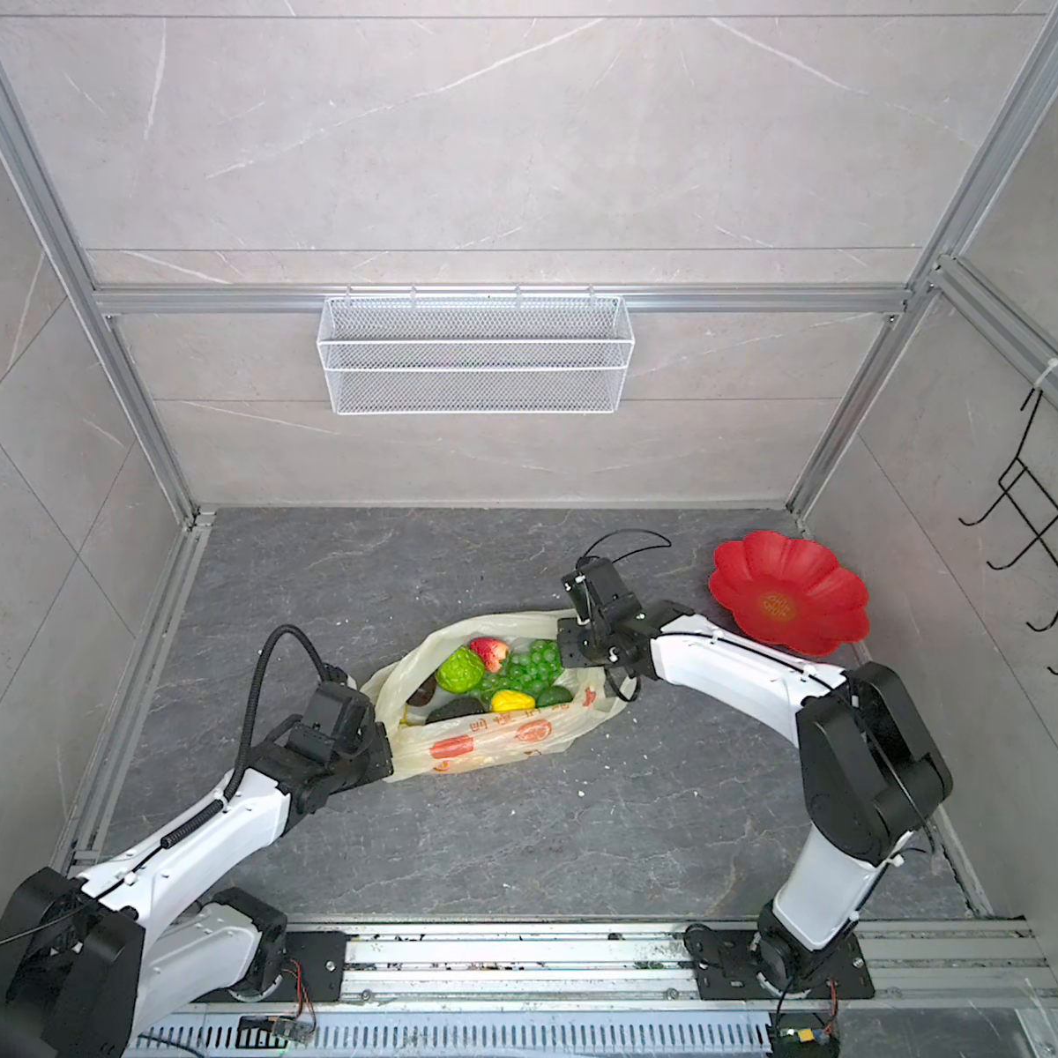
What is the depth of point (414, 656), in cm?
88.9
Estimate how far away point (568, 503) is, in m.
1.251
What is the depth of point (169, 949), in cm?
53.9
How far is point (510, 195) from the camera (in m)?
0.837
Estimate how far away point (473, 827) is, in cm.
85.8
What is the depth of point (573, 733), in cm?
88.5
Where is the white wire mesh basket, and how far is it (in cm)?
(381, 362), 90.2 cm
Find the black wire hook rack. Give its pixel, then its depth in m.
(1024, 487), 0.774 m
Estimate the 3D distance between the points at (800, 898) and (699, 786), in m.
0.274
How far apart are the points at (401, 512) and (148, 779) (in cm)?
60.7
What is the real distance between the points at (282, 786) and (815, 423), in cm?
104.9
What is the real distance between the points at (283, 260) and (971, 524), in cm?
99.7
